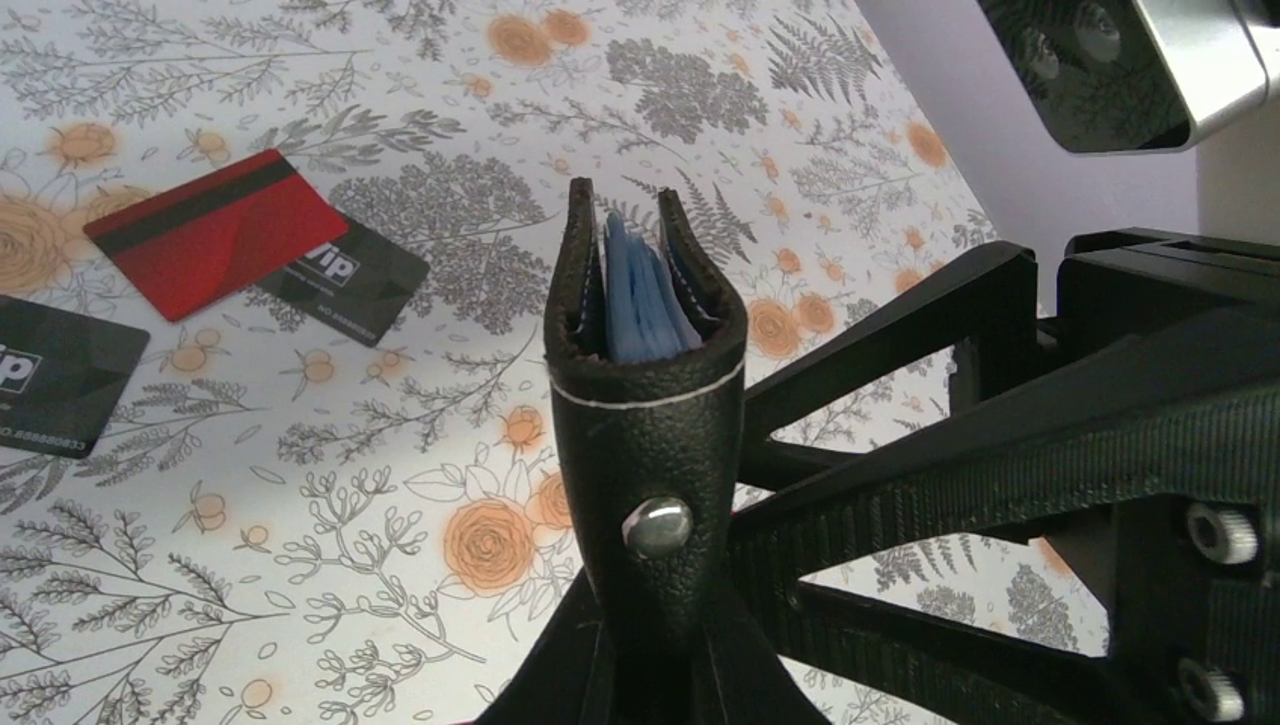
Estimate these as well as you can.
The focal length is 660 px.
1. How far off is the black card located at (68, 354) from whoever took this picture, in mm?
242 mm
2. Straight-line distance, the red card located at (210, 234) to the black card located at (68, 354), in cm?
7.0 cm
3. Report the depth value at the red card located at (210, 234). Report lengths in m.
0.280 m
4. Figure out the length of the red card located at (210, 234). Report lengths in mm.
84 mm
